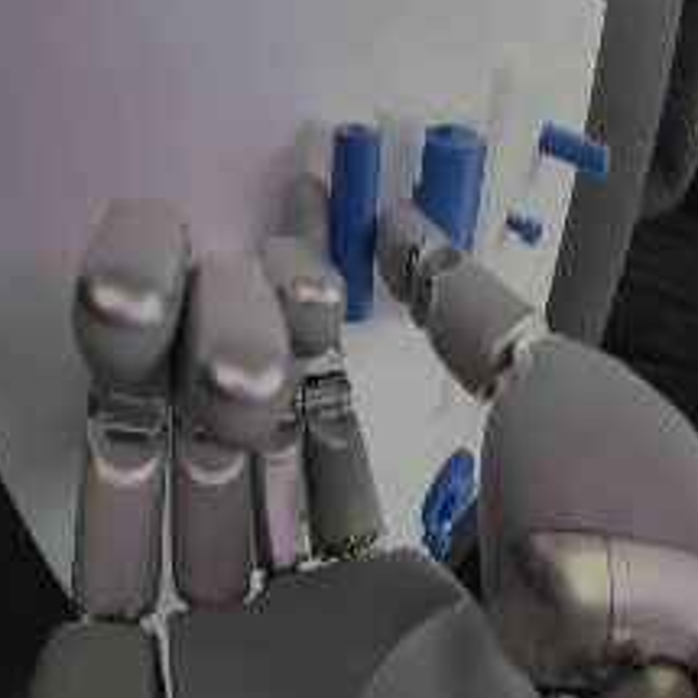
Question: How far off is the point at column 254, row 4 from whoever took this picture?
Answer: 10.4 centimetres

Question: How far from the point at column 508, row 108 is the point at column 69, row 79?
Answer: 19.7 centimetres

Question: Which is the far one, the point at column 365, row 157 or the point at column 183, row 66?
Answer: the point at column 365, row 157

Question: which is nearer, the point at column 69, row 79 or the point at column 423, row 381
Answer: the point at column 69, row 79

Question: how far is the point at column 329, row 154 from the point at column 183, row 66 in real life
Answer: 5.7 centimetres

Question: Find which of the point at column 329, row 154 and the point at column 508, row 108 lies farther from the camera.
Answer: the point at column 508, row 108

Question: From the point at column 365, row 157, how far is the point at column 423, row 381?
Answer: 14.5 centimetres

